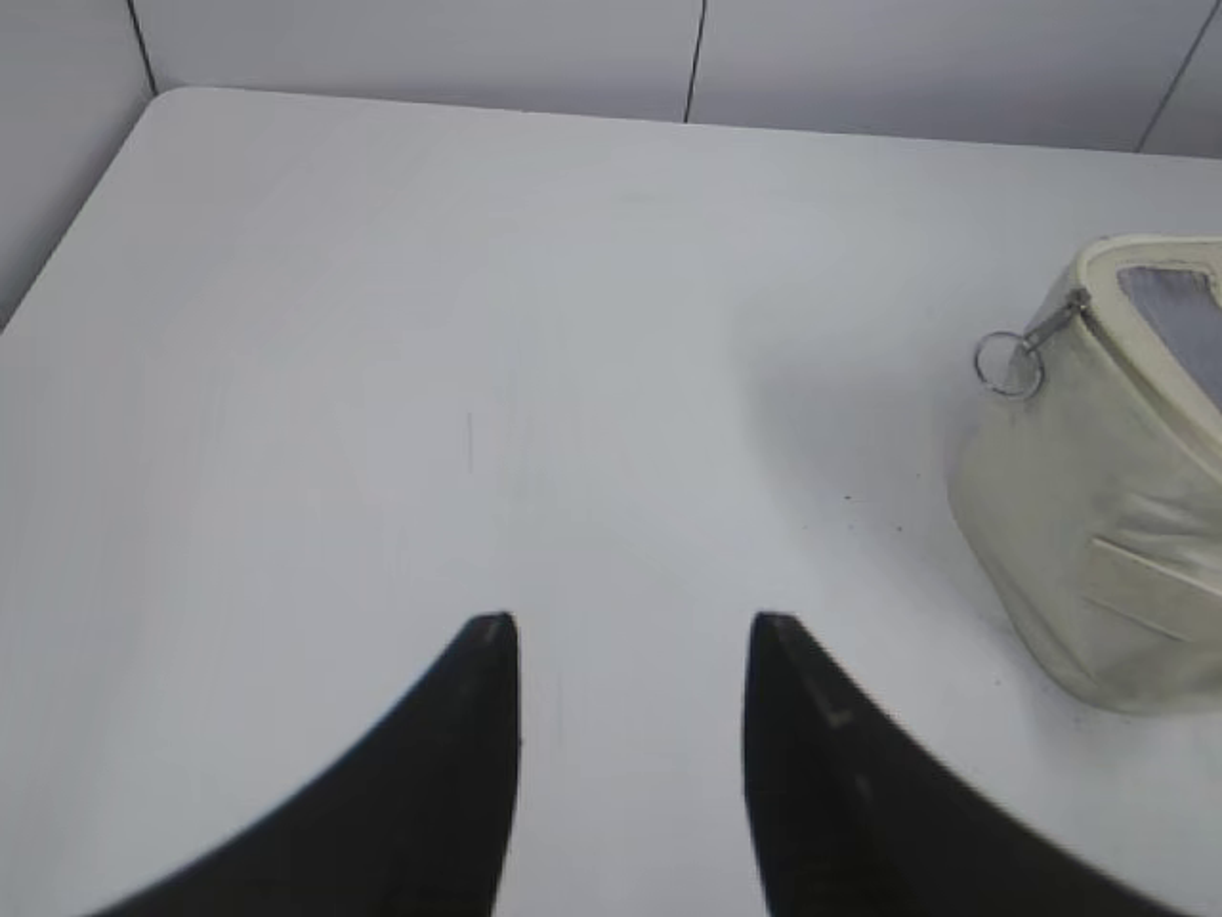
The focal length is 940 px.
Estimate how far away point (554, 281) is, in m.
0.551
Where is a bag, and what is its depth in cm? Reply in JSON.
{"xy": [1108, 518], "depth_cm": 35.0}
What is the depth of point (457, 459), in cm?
45.4
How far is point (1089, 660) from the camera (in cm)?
38.4
